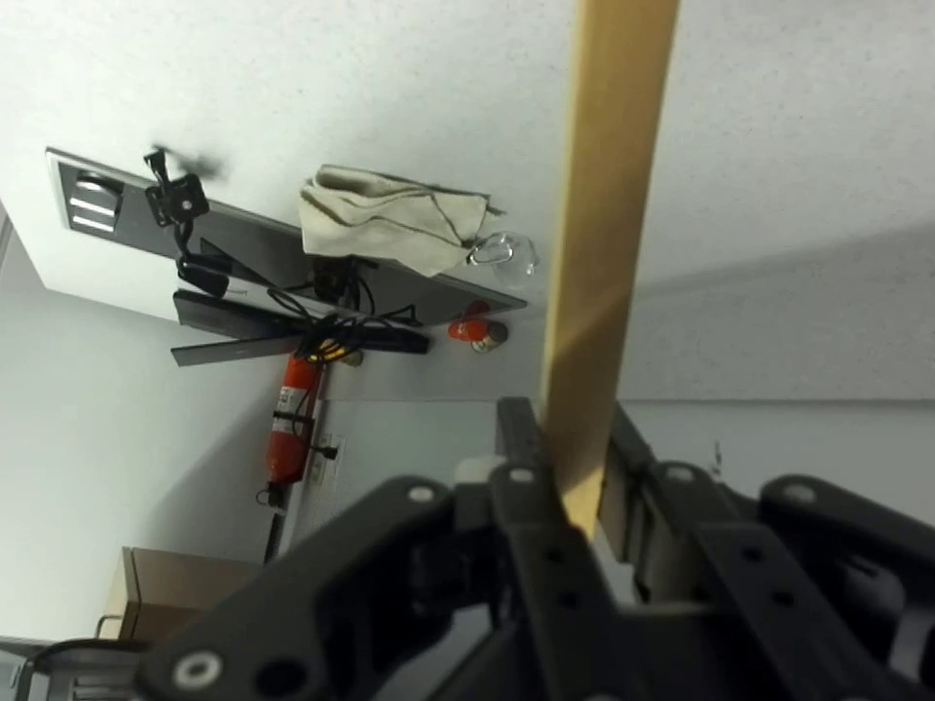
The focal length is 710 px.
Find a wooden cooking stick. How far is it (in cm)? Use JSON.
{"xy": [625, 30], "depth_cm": 10.8}
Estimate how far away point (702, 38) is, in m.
0.311
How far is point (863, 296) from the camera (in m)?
0.494
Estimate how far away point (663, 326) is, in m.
0.664
